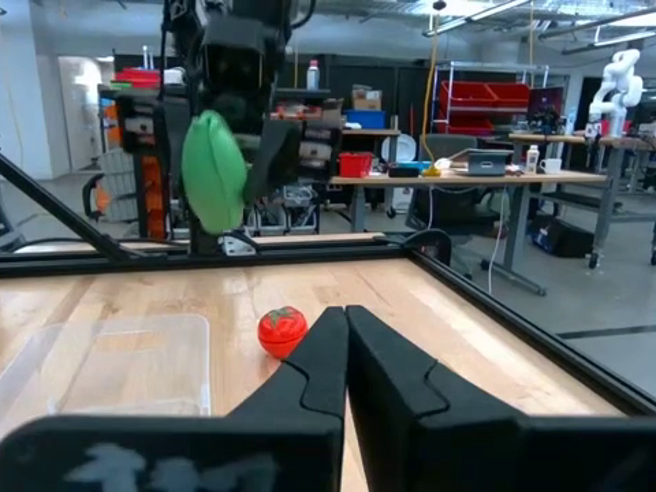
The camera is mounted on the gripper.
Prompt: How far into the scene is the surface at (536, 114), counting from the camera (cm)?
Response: around 348.9 cm

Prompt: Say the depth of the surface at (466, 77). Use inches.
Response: around 152.5 in

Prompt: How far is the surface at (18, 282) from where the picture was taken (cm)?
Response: around 61.4 cm

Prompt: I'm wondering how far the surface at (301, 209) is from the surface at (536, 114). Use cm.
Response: around 230.9 cm

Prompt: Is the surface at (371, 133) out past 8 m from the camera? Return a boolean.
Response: false

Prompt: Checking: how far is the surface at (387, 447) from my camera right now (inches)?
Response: around 2.8 in

